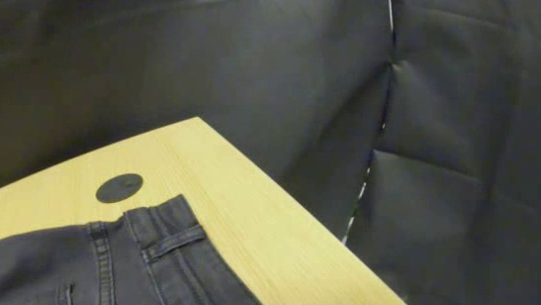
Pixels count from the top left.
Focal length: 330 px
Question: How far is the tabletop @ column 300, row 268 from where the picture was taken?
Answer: The depth is 0.193 meters.

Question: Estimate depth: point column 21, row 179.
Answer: Roughly 0.363 meters from the viewpoint.

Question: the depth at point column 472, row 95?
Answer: It's 0.493 meters away.

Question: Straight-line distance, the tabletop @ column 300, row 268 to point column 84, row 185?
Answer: Roughly 0.274 meters in a straight line.

